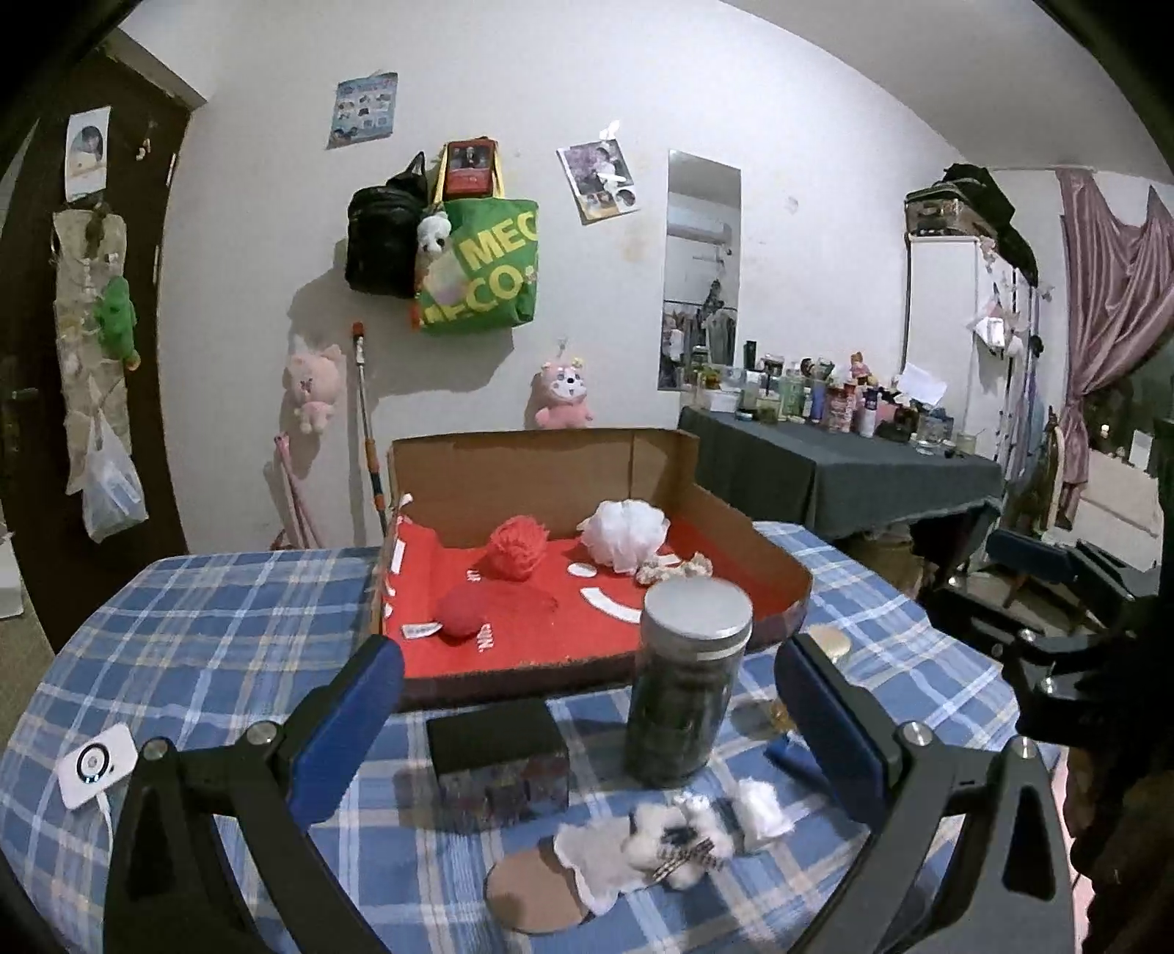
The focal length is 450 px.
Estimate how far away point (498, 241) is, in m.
0.992
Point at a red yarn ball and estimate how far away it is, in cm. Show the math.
Pixel: (517, 547)
Opposite edges: (497, 574), (535, 518)
Apparent size = sqrt((535 - 497)^2 + (574 - 518)^2) = 68 px
Real size ≈ 7.3 cm
Distance = focal length * real size / apparent size = 450 * 7.3 / 68 = 48.3 cm
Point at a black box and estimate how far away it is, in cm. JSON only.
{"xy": [499, 764], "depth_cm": 18.8}
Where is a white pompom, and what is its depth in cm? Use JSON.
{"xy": [623, 525], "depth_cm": 48.2}
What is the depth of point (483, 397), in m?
1.327
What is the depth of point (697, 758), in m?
0.233
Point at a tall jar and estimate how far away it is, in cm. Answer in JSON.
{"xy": [689, 683], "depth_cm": 20.8}
